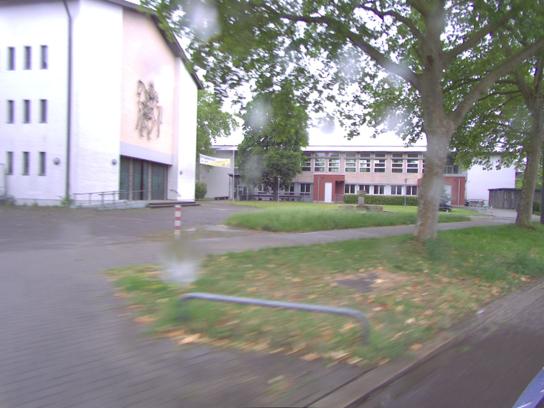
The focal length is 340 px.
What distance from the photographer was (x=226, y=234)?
1081 cm

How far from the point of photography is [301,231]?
1223 cm

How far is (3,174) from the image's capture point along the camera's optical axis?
20.3 m

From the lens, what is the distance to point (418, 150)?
51287 millimetres

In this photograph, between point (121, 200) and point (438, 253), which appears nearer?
point (438, 253)

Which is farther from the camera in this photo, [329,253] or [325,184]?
[325,184]

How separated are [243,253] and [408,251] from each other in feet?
12.0

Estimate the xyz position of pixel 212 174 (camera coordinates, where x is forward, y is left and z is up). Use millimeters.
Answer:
(58651, 10267, 4903)

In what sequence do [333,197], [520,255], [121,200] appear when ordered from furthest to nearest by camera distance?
[333,197] → [121,200] → [520,255]

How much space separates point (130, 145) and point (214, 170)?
33.3 metres

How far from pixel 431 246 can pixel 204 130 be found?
4853 cm

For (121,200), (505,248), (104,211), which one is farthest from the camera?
(121,200)

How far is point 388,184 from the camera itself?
172ft

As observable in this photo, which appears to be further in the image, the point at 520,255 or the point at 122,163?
the point at 122,163

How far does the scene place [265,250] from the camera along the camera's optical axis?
766cm

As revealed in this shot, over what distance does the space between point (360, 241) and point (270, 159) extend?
35.6 metres

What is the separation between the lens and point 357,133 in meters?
15.6

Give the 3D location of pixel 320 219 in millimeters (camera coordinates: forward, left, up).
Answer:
(14039, -2031, -628)

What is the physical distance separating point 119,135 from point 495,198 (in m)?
45.4

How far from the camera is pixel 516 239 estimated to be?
10915 mm

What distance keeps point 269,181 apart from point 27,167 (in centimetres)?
3504

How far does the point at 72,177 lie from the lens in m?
19.7

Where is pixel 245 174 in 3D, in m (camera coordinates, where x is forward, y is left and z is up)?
(46.85, 3.65, 3.87)
